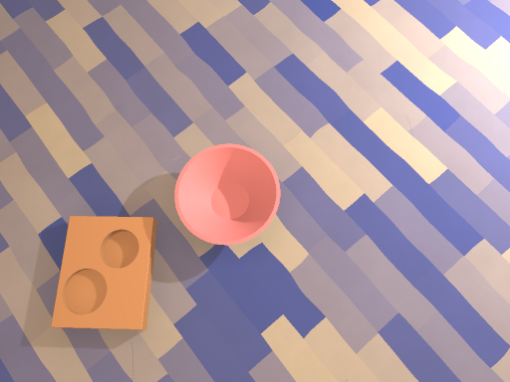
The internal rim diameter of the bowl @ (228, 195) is 10 centimetres.
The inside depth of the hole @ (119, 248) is 1 centimetre.
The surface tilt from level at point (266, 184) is 47 degrees.
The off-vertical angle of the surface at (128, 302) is 90 degrees.
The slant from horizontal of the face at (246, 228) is 47 degrees.
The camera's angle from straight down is 18 degrees.
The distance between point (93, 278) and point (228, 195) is 16 centimetres.
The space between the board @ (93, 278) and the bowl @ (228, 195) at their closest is 3 centimetres.
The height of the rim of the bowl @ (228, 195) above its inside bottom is 3 centimetres.
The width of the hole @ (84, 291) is 4 centimetres.
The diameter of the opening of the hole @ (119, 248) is 4 centimetres.
